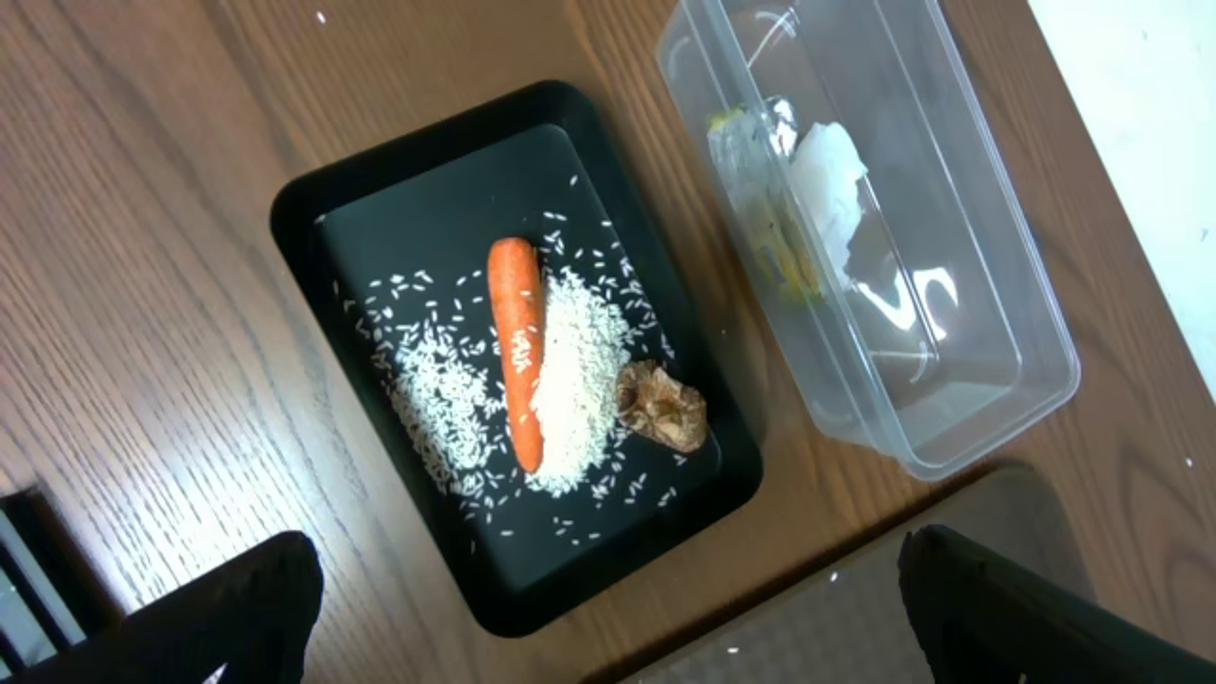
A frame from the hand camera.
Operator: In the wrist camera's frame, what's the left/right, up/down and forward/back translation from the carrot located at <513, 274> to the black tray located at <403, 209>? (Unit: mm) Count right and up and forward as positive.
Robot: (-67, +39, +10)
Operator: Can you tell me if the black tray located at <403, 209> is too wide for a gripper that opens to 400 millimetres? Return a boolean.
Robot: false
